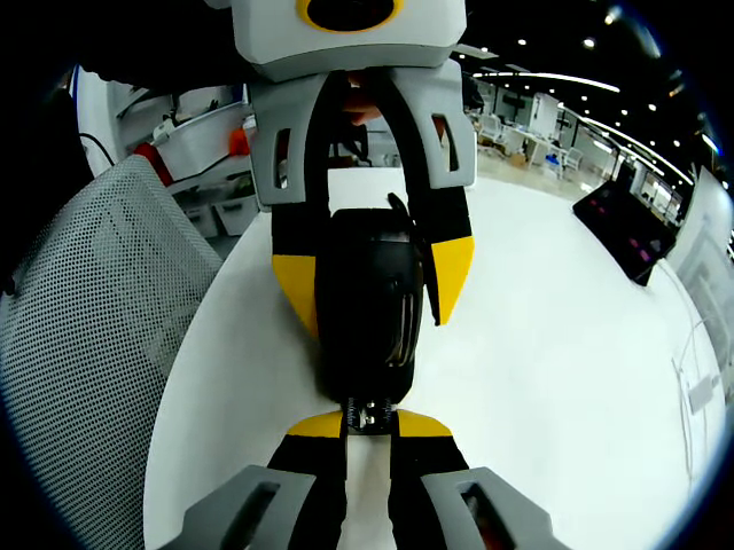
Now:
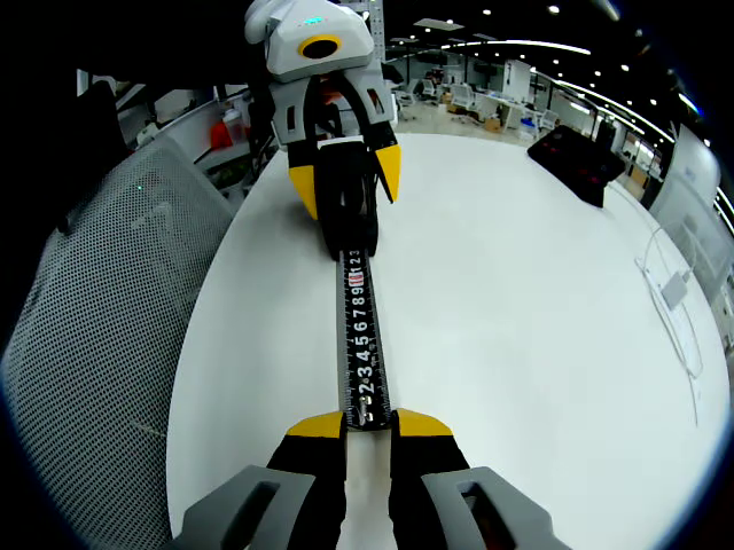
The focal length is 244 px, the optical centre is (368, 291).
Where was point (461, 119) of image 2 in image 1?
[487, 151]
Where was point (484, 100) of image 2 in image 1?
[511, 133]
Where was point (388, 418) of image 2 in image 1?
on the gripper
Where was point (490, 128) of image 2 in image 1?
[515, 163]
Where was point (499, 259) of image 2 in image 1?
[552, 401]
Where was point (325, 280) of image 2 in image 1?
hidden
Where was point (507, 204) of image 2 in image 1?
[565, 300]
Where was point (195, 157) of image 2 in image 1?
[208, 163]
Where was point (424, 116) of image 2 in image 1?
hidden
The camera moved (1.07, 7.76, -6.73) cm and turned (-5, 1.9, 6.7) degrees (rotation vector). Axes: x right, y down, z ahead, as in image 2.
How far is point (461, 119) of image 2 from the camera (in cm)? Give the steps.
In image 1: (487, 151)
Lens distortion: too large to triangulate
Depth by eye ~ 295.9 cm
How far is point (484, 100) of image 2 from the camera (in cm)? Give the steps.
In image 1: (511, 133)
Lens distortion: too large to triangulate
Depth by eye ~ 263.3 cm
